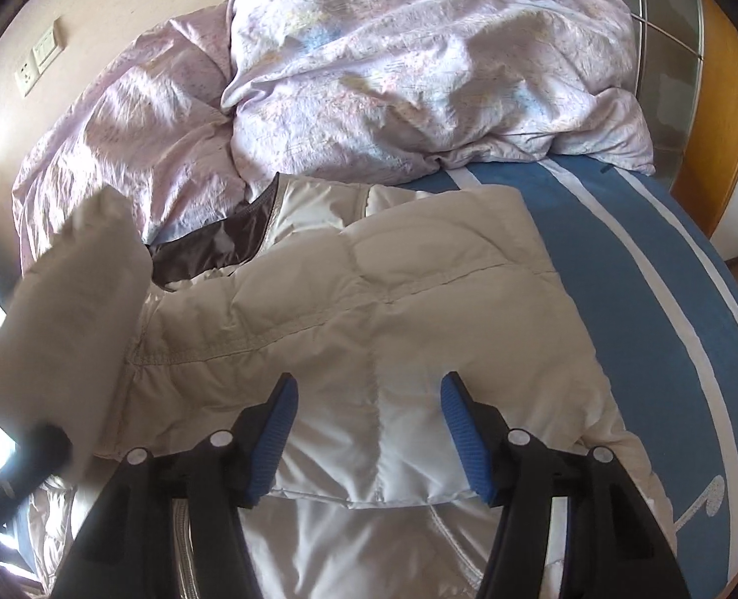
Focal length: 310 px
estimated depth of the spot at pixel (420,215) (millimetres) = 186
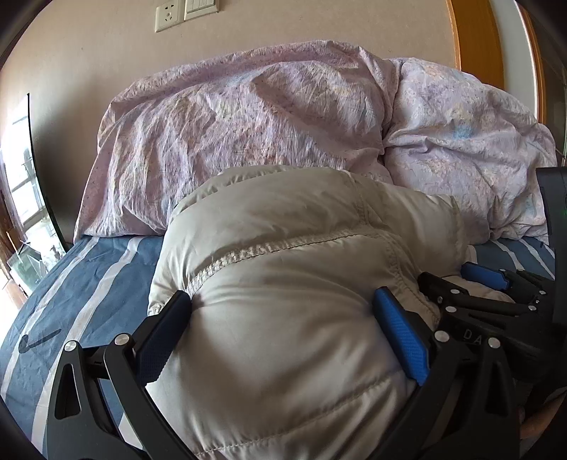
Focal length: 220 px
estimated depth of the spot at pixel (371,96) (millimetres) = 256
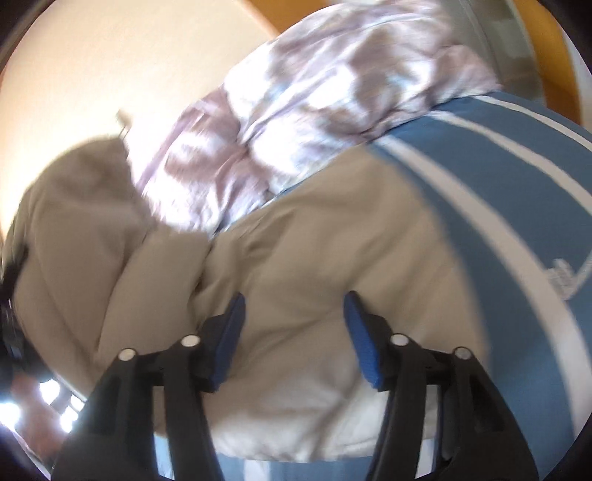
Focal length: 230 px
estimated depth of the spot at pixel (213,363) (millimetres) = 68
